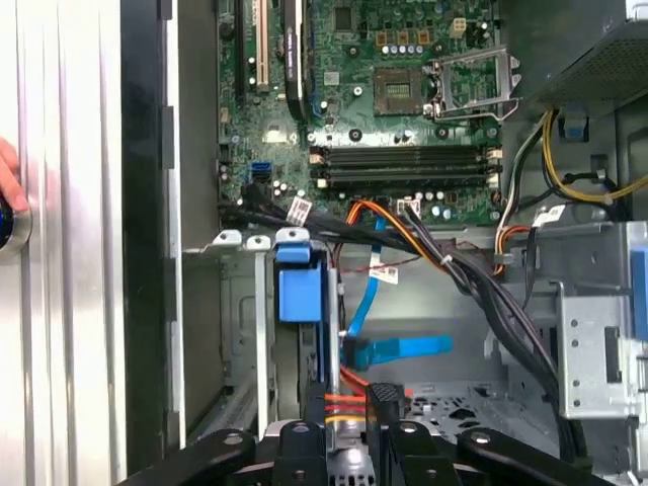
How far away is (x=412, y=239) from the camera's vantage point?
0.978 ft

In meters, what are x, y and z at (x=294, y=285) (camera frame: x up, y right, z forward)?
(-0.020, -0.014, 0.211)

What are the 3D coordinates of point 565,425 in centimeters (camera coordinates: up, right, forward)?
(-10.0, 13.7, 22.3)

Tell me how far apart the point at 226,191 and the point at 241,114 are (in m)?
0.071

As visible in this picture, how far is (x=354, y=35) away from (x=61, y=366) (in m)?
0.412

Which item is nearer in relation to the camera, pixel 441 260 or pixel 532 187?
pixel 441 260

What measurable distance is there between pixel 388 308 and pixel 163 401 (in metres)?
0.223

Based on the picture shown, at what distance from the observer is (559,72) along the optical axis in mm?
272

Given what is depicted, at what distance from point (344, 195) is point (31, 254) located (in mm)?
304

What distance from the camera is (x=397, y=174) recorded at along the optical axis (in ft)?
1.108

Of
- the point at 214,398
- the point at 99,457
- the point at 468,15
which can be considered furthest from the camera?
the point at 99,457

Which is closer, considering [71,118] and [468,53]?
[468,53]

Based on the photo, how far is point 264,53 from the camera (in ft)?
1.137

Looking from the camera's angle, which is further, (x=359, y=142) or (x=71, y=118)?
(x=71, y=118)

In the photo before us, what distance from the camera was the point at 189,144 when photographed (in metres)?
0.281

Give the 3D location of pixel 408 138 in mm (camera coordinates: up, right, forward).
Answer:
(96, 76, 353)

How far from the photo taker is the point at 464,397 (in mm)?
348

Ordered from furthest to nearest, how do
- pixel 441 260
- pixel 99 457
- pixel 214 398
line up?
pixel 99 457 > pixel 214 398 > pixel 441 260

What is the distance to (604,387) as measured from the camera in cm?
20.2

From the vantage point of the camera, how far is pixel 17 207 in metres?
0.363

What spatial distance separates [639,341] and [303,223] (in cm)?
20.5

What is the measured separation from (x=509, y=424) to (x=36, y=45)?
52.7 centimetres

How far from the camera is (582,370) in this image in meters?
0.202
